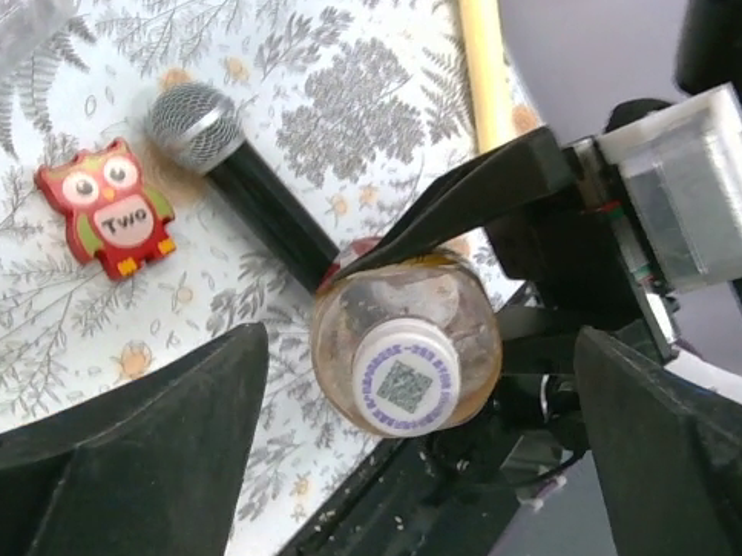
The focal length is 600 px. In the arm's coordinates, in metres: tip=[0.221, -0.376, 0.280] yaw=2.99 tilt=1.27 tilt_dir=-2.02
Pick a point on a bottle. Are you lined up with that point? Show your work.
Bottle: pixel (405, 333)
Spot straight below the gripper: (385, 347)
Offset right in the image: about 0.004 m
Offset up in the image: about 0.004 m
Image right, in the arm's axes = (cos(yaw), sin(yaw)) = (cos(2.99), sin(2.99)) = (-0.989, 0.151)
Image up, in the arm's axes = (-sin(yaw), cos(yaw)) = (-0.151, -0.989)
Move = offset right * image right + offset up * image up = 0.004 * (-0.989, 0.151) + 0.004 * (-0.151, -0.989) = (-0.005, -0.003) m
New position = tip + move = (0.221, -0.376) + (-0.005, -0.003) = (0.216, -0.379) m
Distance to move = sqrt((-0.005)^2 + (-0.003)^2) = 0.006 m
Lined up (within 0.02 m)? 0.006 < 0.02, so yes
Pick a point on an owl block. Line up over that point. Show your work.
Owl block: pixel (117, 216)
Spot straight below the gripper: (385, 347)
Offset right in the image: about -0.017 m
Offset up in the image: about 0.092 m
Image right, in the arm's axes = (cos(yaw), sin(yaw)) = (cos(2.99), sin(2.99)) = (-0.989, 0.151)
Image up, in the arm's axes = (-sin(yaw), cos(yaw)) = (-0.151, -0.989)
Move = offset right * image right + offset up * image up = -0.017 * (-0.989, 0.151) + 0.092 * (-0.151, -0.989) = (0.003, -0.094) m
New position = tip + move = (0.221, -0.376) + (0.003, -0.094) = (0.224, -0.470) m
Distance to move = sqrt(0.003^2 + (-0.094)^2) = 0.094 m
Lined up before moving (within 0.02 m)? 0.094 >= 0.02, so no
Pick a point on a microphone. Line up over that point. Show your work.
Microphone: pixel (195, 129)
Spot straight below the gripper: (385, 347)
Offset right in the image: about 0.009 m (measured in the arm's xy plane; from this camera angle, the point appears left of the landing spot)
Offset up in the image: about 0.142 m
Image right, in the arm's axes = (cos(yaw), sin(yaw)) = (cos(2.99), sin(2.99)) = (-0.989, 0.151)
Image up, in the arm's axes = (-sin(yaw), cos(yaw)) = (-0.151, -0.989)
Move = offset right * image right + offset up * image up = 0.009 * (-0.989, 0.151) + 0.142 * (-0.151, -0.989) = (-0.030, -0.139) m
New position = tip + move = (0.221, -0.376) + (-0.030, -0.139) = (0.191, -0.515) m
Distance to move = sqrt((-0.030)^2 + (-0.139)^2) = 0.142 m
Lined up before moving (within 0.02 m)? 0.142 >= 0.02, so no
